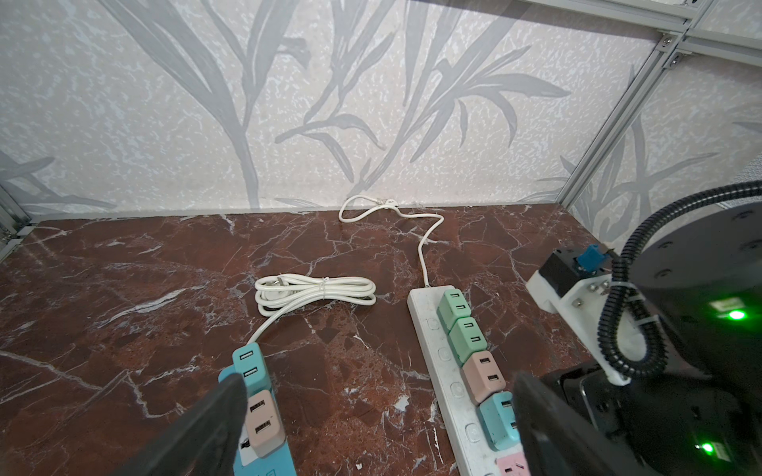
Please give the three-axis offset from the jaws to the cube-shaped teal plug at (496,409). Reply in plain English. Relative to the gripper's fingertips, the cube-shaped teal plug at (496,409) is positioned 123 mm to the right, 185 mm down and 110 mm forward.
